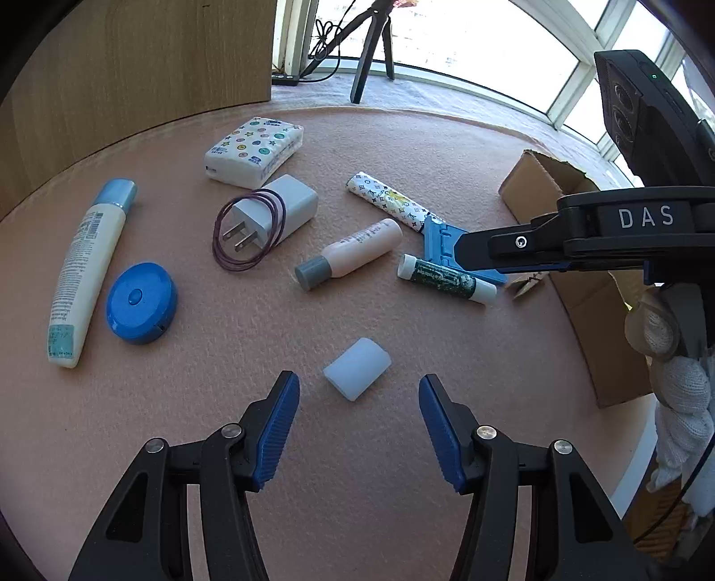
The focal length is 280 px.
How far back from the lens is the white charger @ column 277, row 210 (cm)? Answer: 14.9
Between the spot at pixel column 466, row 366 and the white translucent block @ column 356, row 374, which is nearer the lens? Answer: white translucent block @ column 356, row 374
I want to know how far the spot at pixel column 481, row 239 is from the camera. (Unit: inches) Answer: 4.8
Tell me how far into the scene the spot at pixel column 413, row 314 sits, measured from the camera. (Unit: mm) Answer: 167
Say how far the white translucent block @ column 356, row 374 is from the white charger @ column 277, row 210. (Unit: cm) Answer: 10.2
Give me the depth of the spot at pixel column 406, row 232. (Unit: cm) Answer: 19.7
